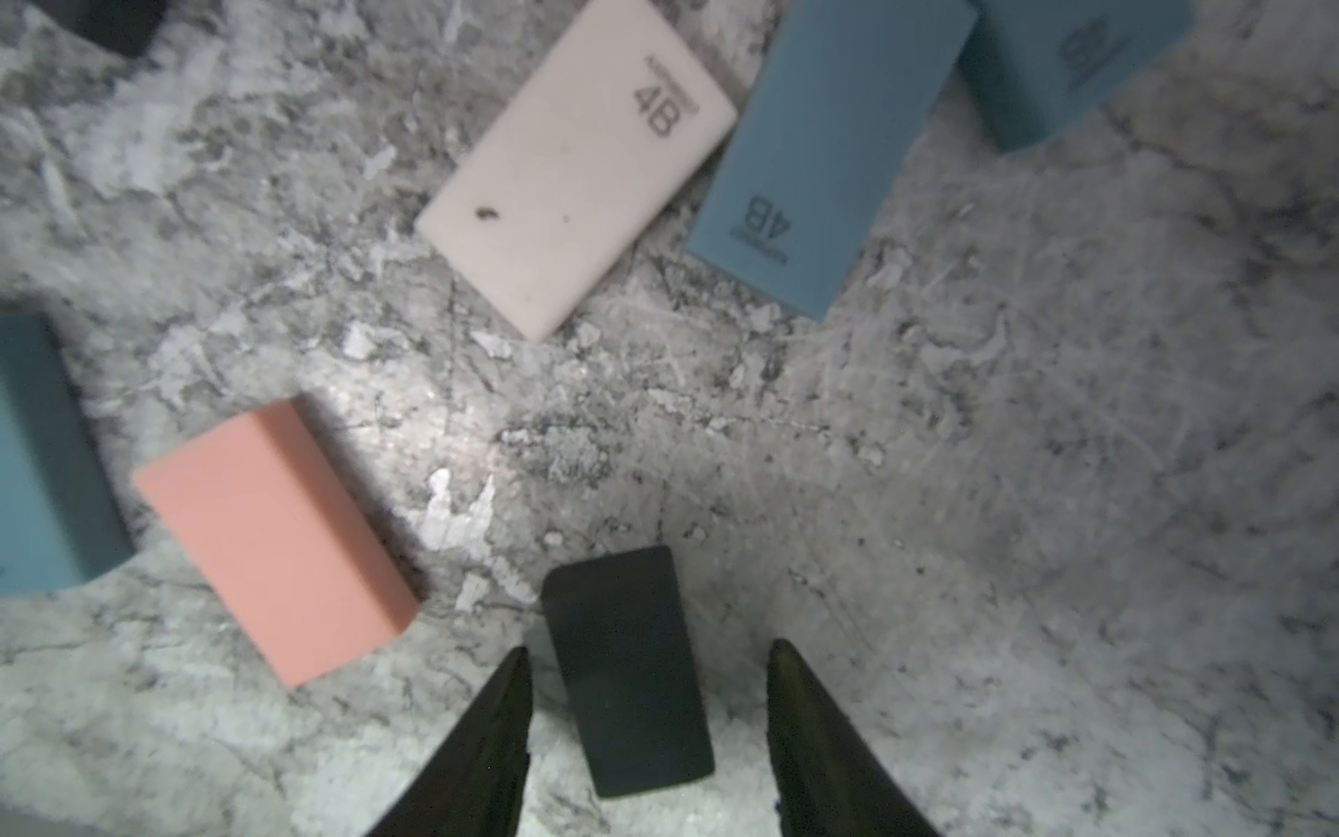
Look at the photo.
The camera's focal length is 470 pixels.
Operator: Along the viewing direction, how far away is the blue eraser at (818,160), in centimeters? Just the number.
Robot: 7.1
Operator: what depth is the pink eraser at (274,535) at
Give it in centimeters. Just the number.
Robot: 8.0
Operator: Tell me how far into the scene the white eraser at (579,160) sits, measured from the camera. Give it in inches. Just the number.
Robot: 2.7
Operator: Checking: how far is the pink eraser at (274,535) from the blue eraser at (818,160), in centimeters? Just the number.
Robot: 10.5
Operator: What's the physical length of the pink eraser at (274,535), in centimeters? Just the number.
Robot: 4.4
